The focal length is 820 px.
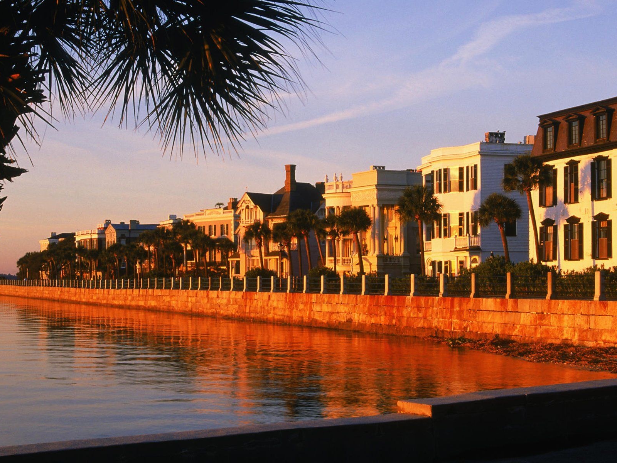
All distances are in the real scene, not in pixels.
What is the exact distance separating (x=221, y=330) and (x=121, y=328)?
633cm

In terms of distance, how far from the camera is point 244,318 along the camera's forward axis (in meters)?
50.6

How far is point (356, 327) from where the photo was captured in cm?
3682

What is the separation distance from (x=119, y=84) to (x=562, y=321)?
20.9 m

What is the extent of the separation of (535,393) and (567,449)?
579 mm

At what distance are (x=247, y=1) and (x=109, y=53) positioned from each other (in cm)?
104

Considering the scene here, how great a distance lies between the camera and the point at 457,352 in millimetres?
25913

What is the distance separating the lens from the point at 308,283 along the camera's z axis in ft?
145

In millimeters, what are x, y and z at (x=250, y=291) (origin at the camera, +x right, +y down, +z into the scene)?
(-3759, 3833, 52608)

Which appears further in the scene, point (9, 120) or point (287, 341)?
point (287, 341)

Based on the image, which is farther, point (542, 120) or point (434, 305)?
point (542, 120)

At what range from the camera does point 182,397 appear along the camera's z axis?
52.7 feet

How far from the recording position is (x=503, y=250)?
52528 millimetres

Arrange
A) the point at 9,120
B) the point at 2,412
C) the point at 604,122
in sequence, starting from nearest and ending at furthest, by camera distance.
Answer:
the point at 9,120 → the point at 2,412 → the point at 604,122

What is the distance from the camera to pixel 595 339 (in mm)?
22725

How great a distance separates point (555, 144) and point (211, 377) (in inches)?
1196

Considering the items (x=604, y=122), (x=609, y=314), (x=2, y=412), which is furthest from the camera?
(x=604, y=122)

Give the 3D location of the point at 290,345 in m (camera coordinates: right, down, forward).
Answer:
(-0.64, 4.18, 29.98)

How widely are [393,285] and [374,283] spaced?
1770 millimetres

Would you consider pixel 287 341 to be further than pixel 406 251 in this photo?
No

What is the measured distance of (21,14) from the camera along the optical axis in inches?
195

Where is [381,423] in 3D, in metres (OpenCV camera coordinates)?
(0.61, 1.59, 6.79)

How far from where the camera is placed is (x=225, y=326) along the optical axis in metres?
44.3
